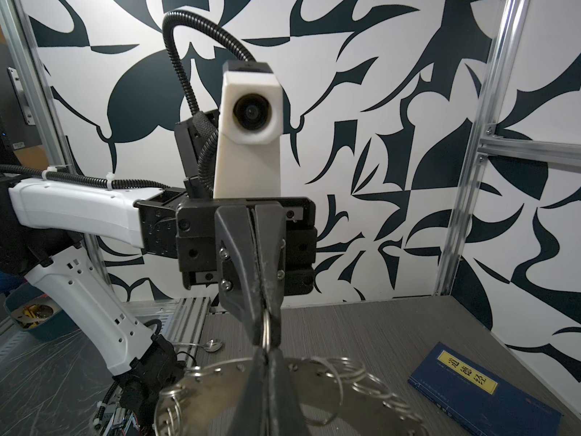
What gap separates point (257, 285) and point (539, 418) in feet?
2.012

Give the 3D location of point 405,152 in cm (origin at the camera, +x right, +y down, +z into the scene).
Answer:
(29.2, -15.7, 66.1)

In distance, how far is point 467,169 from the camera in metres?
0.682

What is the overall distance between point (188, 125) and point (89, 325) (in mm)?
325

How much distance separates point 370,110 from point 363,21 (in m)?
0.171

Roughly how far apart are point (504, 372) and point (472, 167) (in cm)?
43.7

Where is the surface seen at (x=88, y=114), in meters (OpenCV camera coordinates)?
(-0.473, -0.228, 0.533)

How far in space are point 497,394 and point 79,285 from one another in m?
0.731

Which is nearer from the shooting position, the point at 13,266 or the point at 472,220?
the point at 13,266

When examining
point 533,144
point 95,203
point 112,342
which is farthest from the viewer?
point 533,144

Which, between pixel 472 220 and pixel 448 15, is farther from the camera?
pixel 472 220

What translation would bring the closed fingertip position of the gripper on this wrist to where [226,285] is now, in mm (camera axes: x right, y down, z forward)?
(-33, -10, 63)

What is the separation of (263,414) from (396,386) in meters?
0.560

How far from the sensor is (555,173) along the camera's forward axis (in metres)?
0.522

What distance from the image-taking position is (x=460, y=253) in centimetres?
75.2

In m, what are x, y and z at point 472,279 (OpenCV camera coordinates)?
(0.495, 0.160, 0.718)

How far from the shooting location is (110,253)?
0.651 metres

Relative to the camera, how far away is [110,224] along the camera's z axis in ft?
0.888

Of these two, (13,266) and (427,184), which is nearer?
(13,266)

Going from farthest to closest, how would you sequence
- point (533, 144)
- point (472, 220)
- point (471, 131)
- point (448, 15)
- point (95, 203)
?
point (472, 220) → point (471, 131) → point (448, 15) → point (533, 144) → point (95, 203)

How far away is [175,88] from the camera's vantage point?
21.23 inches

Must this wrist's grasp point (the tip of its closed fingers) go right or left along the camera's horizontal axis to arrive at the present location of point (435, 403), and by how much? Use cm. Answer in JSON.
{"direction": "right", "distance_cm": 27.7}

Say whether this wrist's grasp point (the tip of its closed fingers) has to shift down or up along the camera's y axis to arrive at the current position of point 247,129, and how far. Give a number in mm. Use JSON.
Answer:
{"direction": "up", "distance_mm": 98}

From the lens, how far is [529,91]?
560 mm

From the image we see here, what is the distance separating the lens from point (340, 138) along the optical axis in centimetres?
62.6

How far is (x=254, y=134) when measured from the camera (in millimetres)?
137

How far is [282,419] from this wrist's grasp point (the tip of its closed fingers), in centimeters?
3.4
